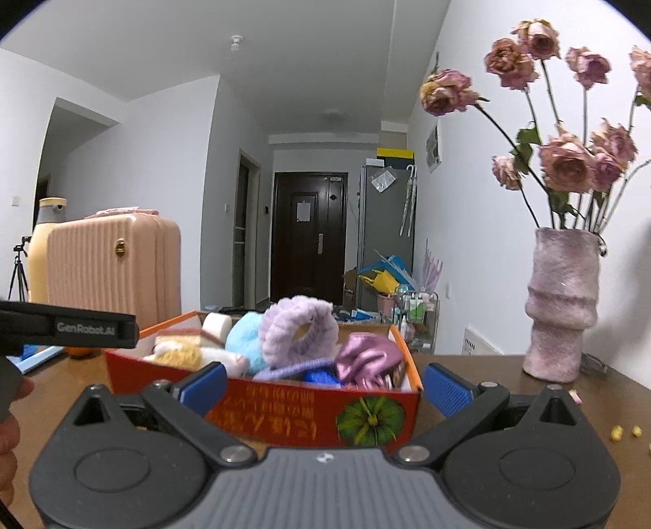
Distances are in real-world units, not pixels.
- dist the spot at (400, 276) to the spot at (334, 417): 2.18 m.
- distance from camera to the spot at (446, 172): 1.73 m.
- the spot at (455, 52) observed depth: 1.25 m.
